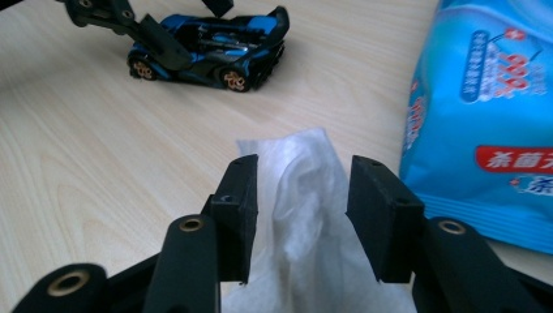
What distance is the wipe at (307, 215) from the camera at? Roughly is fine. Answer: about 14cm
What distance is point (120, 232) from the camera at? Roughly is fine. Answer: about 16cm
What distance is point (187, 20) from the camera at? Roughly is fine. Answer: about 24cm
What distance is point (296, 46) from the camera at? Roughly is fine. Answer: about 24cm
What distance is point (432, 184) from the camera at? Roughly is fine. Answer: about 12cm
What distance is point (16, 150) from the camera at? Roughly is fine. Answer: about 22cm
